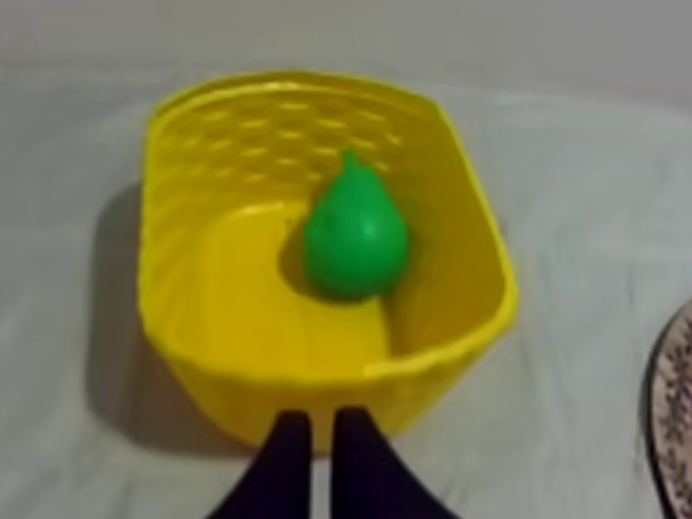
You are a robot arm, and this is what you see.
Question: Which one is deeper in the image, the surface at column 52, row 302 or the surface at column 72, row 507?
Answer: the surface at column 52, row 302

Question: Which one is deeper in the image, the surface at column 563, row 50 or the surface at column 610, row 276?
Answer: the surface at column 563, row 50

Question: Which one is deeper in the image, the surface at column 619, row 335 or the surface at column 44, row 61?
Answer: the surface at column 44, row 61

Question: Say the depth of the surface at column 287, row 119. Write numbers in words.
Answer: four hundred eighty millimetres

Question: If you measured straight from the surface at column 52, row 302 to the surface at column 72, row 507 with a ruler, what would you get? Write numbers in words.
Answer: one hundred fifty-three millimetres

